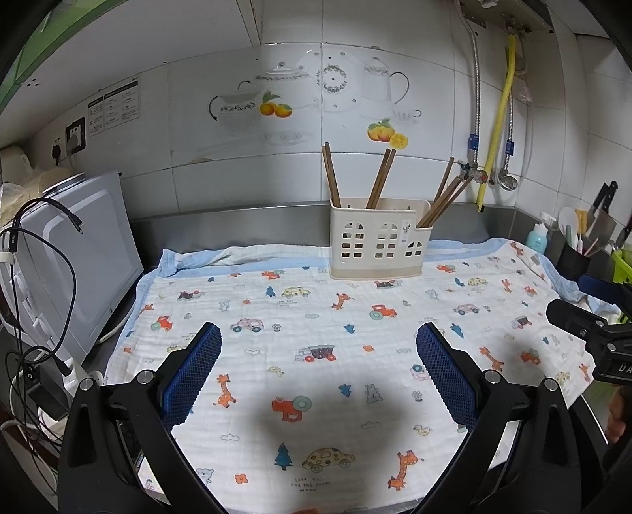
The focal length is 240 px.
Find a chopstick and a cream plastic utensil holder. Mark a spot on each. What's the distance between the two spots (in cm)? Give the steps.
Chopstick: at (326, 148), depth ≈ 41.5 cm
Cream plastic utensil holder: at (378, 243), depth ≈ 42.8 cm
Offset in the image plane ≈ 19.7 cm
Depth offset = 42.8 - 41.5 = 1.3 cm
Distance = √(offset in the image plane² + depth offset²) = √(19.7² + 1.3²) = 19.7 cm
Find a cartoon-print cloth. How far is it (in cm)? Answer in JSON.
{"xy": [319, 405], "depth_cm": 24.2}
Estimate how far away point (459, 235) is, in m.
0.60
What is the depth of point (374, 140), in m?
0.48
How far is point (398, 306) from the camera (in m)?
0.40
